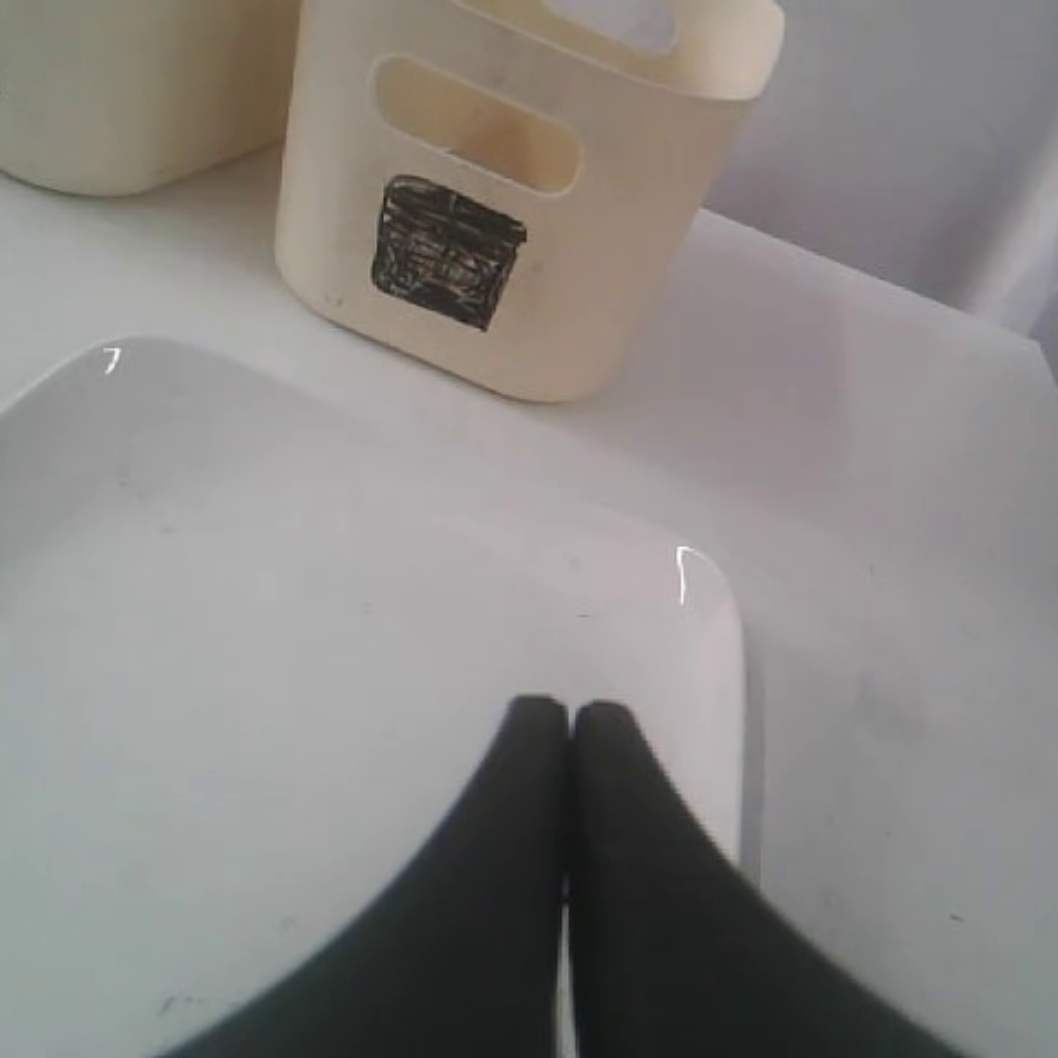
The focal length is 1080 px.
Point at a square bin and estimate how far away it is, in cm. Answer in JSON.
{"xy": [512, 331], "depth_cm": 44.5}
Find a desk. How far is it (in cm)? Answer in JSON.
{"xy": [907, 664], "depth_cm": 42.1}
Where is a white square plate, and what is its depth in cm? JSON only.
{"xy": [203, 730], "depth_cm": 29.8}
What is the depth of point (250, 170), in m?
0.556
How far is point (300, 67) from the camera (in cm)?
40.5
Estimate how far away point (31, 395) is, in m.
0.359
